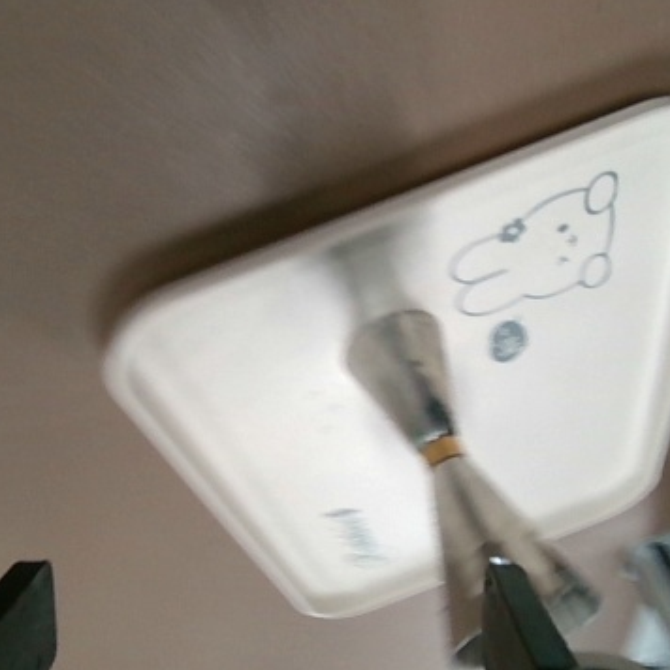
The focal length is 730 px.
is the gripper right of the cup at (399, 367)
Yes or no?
No
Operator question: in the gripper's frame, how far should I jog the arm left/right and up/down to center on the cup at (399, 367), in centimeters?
4.2 cm right / 3.9 cm up
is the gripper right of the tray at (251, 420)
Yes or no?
Yes
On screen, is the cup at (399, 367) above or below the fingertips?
Above
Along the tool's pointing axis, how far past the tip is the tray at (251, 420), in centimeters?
13.3 cm
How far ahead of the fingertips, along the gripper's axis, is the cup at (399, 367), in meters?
0.112 m
